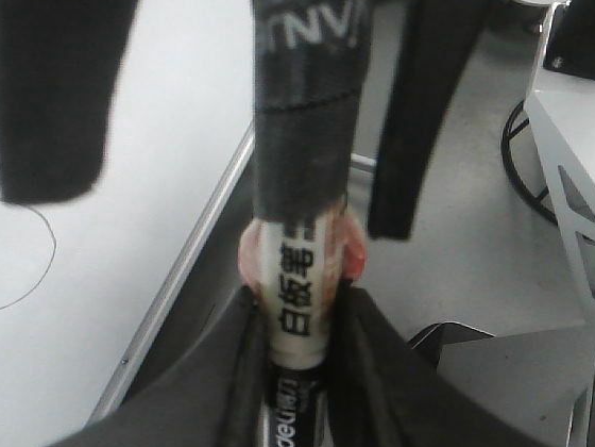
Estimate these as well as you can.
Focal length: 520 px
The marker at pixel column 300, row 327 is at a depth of 11.0 cm.
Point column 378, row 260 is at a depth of 124.7 cm.
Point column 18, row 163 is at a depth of 7.8 cm.
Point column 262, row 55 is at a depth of 8.1 cm.
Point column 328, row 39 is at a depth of 7.7 cm.
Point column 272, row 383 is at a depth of 12.0 cm.
